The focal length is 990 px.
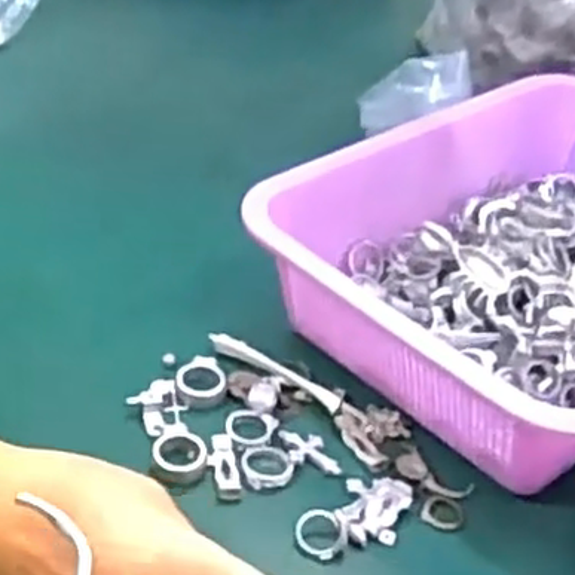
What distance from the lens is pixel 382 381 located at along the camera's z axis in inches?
19.74

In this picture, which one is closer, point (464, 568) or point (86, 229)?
point (464, 568)

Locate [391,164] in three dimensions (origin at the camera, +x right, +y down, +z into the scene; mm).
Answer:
(60, -71, 579)

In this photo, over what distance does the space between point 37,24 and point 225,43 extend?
6.42 inches

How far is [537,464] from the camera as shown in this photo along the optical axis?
451mm

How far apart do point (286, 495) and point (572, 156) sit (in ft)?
1.109

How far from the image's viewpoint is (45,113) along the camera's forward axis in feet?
2.436

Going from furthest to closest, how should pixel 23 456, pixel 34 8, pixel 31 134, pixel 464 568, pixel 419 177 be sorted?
pixel 34 8 → pixel 31 134 → pixel 419 177 → pixel 464 568 → pixel 23 456

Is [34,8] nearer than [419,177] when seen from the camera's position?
No

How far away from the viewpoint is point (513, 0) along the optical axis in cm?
67.5

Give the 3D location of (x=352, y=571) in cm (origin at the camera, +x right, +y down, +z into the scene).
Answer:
(2.8, 12.3, 43.0)

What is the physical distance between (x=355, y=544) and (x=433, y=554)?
0.035 meters

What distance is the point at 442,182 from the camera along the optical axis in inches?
24.56

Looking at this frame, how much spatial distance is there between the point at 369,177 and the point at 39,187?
0.246 m

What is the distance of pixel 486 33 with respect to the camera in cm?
69.8

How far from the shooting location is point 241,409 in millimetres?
494

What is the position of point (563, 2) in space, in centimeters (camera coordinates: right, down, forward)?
(17.8, -18.4, 65.8)

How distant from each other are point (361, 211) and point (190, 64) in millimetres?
316

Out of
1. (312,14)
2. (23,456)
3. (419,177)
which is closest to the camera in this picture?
(23,456)

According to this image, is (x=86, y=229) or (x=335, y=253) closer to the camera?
(x=335, y=253)

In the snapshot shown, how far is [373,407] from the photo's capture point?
501mm

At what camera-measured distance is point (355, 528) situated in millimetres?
440

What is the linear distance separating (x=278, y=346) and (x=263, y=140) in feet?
0.837
